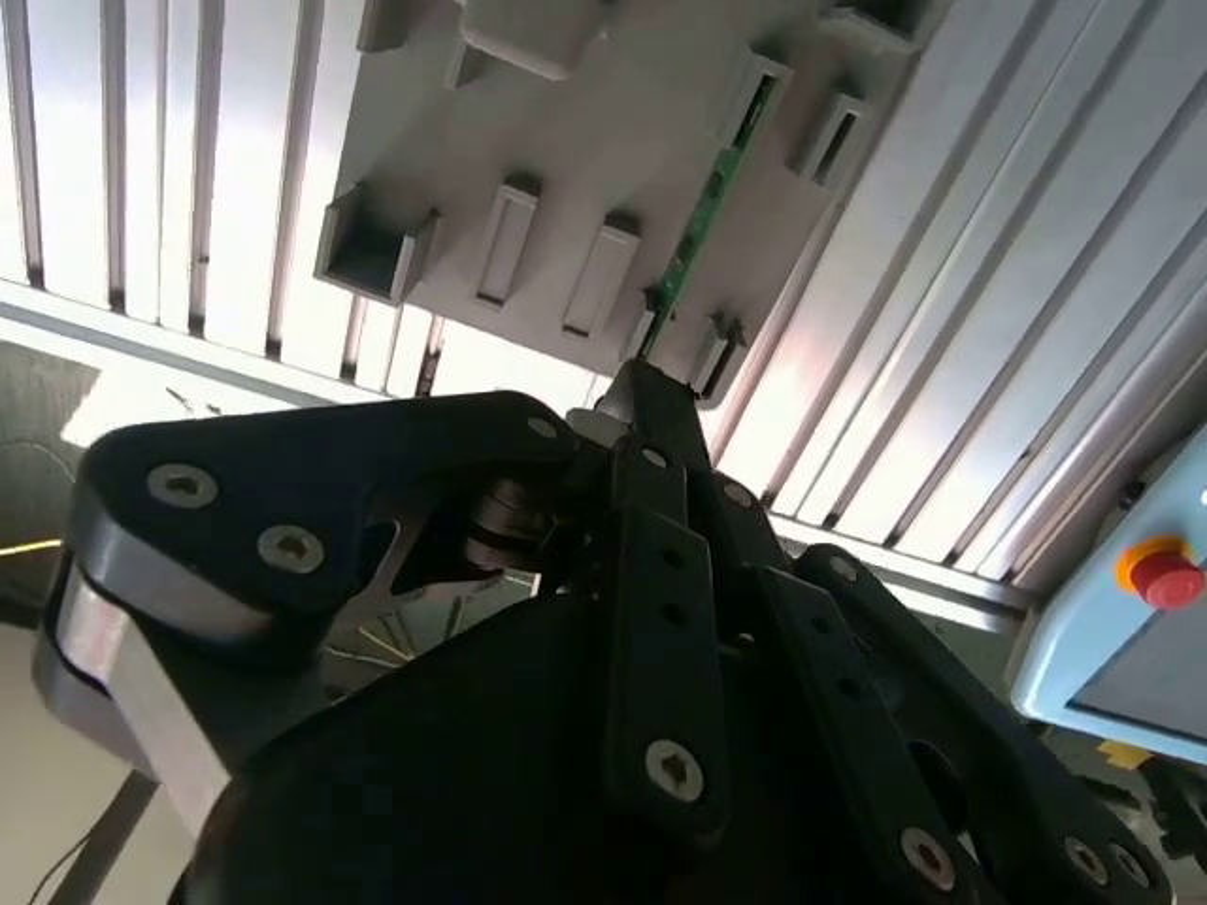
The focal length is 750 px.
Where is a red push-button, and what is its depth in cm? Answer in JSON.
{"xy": [1166, 579], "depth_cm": 36.6}
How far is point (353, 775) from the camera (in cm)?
6.0
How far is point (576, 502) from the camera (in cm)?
11.8
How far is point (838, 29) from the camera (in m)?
0.29
